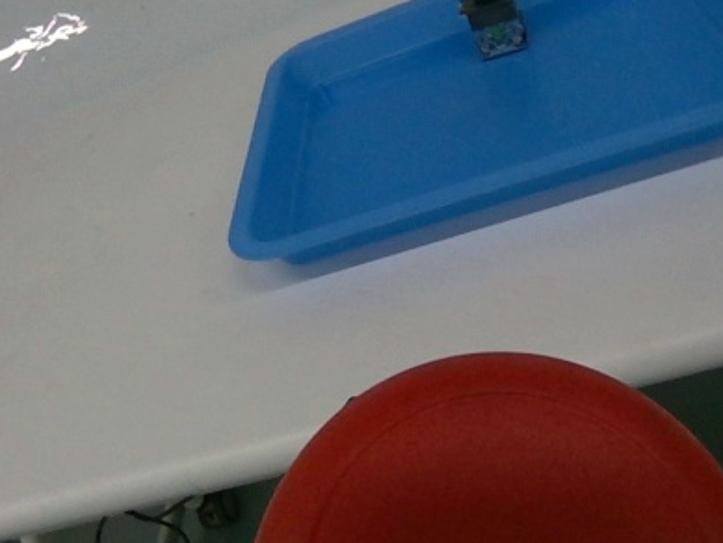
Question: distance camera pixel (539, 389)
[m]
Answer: 0.071 m

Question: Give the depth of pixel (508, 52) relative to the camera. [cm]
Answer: 51.7 cm

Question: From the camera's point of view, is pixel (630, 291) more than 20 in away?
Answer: Nope

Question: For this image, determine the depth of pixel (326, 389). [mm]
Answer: 371 mm

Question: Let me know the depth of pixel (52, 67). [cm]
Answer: 81.0 cm

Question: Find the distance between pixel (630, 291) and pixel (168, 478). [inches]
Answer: 9.5 in

